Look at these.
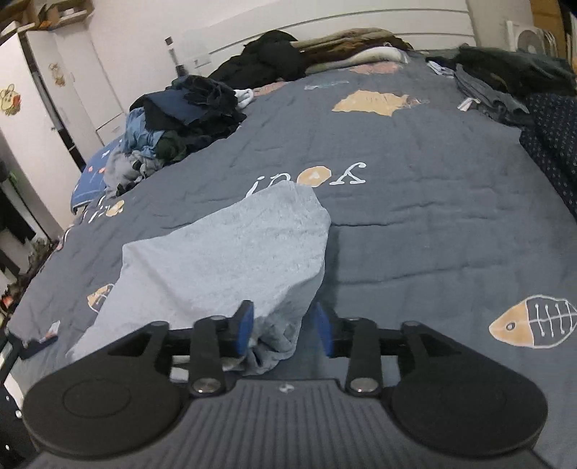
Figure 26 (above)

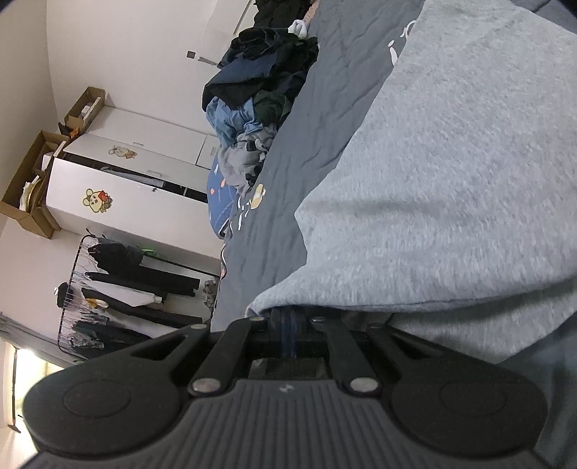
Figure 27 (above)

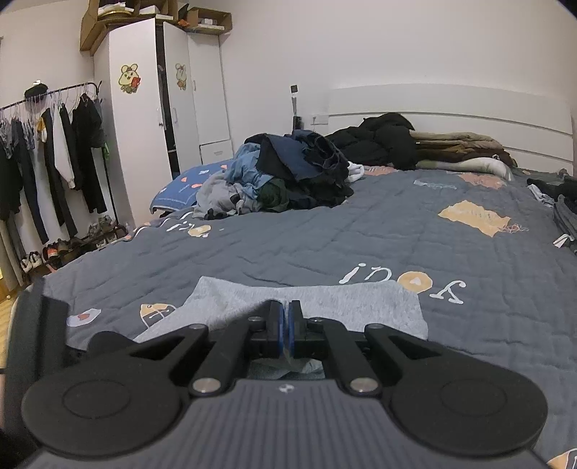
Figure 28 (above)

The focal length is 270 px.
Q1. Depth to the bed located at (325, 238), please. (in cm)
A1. 56.8 centimetres

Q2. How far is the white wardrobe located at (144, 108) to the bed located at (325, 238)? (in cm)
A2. 182.7 centimetres

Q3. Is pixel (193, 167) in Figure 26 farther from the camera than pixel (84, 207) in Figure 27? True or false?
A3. false

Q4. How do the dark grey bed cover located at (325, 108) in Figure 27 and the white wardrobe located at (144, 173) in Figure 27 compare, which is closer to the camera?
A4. the dark grey bed cover

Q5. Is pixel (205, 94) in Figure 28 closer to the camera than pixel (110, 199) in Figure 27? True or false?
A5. false

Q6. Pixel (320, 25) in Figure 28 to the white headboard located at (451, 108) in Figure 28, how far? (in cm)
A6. 112.7 centimetres

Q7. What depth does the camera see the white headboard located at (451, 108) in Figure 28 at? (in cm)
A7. 122.5 centimetres

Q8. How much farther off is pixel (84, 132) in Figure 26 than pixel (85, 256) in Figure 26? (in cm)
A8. 110.2 centimetres

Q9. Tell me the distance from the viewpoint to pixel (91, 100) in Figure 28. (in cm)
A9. 143.9 centimetres

